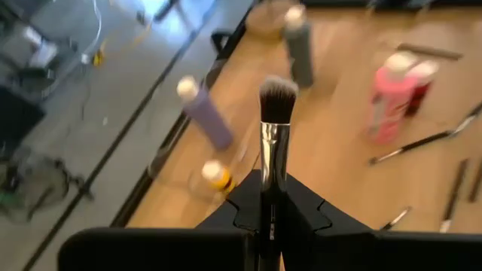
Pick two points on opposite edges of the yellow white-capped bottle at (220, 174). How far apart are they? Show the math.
Physical span ≈ 3.2 cm
Edges: (212, 184), (226, 168)
Span in pixels = √((226 - 212)² + (184 - 168)²) = 21 px
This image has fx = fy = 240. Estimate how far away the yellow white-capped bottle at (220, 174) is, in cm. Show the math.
Distance = focal length · physical span / span in pixels = 240 · 3.2 / 21 = 36.6 cm
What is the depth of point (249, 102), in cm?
55.1
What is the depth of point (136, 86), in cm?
217.1
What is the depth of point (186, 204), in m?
0.461
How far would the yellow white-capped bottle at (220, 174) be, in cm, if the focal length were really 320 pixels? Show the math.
Distance = focal length · physical span / span in pixels = 320 · 3.2 / 21 = 48.8 cm
